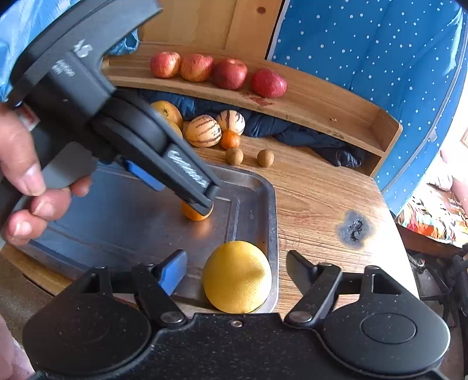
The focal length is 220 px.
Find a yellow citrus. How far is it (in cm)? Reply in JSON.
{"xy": [236, 276], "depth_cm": 15.3}
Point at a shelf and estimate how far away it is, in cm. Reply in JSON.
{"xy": [322, 102], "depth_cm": 41.9}
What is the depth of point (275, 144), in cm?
40.3
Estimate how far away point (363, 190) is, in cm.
36.4
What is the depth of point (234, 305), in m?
0.15
